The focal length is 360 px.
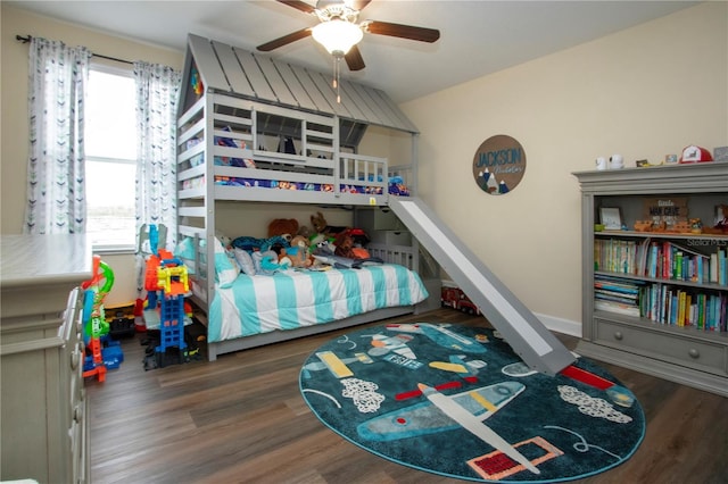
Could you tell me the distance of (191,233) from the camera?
3205 millimetres

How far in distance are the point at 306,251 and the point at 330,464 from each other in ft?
8.04

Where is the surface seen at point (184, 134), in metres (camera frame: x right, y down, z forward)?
(-1.60, -0.96, 3.26)

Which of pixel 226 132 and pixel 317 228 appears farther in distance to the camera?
pixel 317 228

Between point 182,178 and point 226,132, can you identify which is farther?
point 182,178

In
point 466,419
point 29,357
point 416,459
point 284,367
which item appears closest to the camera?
point 29,357

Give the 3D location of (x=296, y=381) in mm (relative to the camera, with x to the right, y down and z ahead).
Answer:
(-443, 913, 2389)

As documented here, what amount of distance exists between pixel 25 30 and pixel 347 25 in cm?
277

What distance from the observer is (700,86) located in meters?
2.69

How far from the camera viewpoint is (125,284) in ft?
11.3

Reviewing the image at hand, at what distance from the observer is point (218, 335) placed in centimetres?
270

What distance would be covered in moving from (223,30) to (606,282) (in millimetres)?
3792

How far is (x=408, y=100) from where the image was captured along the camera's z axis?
4934 mm

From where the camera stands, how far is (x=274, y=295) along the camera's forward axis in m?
2.96

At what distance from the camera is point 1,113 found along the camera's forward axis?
113 inches

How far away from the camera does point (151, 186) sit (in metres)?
3.43

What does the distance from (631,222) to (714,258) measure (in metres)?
0.63

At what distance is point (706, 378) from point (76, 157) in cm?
491

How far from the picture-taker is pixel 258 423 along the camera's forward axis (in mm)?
1923

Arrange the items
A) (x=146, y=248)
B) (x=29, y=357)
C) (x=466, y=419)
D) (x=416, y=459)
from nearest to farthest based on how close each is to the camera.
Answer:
(x=29, y=357)
(x=416, y=459)
(x=466, y=419)
(x=146, y=248)

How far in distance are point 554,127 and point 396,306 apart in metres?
2.33

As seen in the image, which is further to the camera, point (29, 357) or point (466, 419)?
point (466, 419)

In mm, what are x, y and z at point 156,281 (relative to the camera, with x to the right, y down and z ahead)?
(-1518, 287, 2666)
